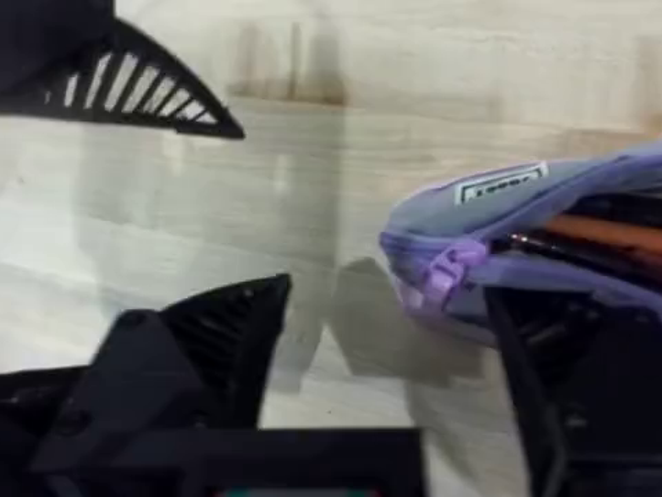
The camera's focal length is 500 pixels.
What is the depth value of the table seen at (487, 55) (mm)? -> 256 mm.
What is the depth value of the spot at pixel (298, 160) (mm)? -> 301 mm.
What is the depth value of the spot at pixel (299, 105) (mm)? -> 300 mm.
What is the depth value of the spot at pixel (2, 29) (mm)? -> 161 mm.
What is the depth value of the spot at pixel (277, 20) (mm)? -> 305 mm.
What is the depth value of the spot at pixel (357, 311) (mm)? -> 289 mm.
